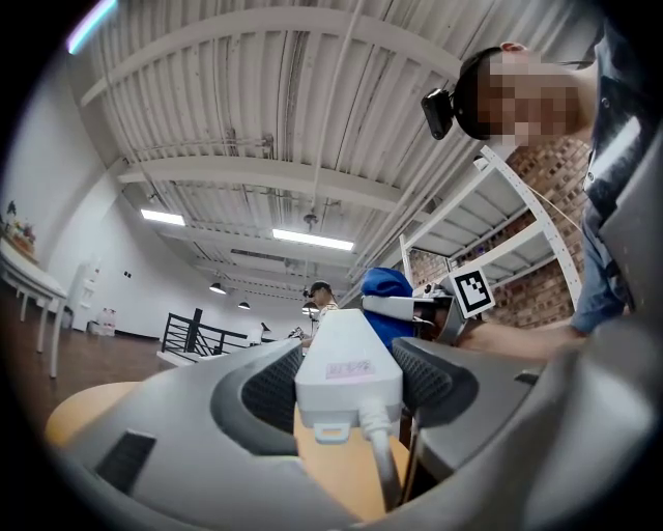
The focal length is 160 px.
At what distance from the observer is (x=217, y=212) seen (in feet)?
7.719

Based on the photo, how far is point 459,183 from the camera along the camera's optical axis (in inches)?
65.23

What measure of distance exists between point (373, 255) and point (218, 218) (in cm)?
308.4

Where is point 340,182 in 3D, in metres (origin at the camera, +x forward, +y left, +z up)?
(1.668, 0.010, 0.910)

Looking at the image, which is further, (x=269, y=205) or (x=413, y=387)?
(x=269, y=205)

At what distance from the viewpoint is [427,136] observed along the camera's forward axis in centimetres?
131.6

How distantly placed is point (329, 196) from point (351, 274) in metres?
2.398

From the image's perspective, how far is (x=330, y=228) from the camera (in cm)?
275.9

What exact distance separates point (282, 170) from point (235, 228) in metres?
1.927

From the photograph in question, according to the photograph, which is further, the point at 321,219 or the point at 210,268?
the point at 210,268

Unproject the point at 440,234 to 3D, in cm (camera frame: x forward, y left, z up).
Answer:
(112.2, -79.9, 21.5)

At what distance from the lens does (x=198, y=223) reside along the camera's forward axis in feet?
8.309

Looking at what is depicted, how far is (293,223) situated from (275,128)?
1.575 m

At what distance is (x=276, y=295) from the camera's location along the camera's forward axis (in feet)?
14.506

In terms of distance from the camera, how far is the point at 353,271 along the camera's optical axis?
364.3 cm

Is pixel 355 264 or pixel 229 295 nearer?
pixel 355 264

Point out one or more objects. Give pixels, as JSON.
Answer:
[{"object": "strip", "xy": [347, 357]}]

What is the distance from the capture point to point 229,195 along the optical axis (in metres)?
2.057
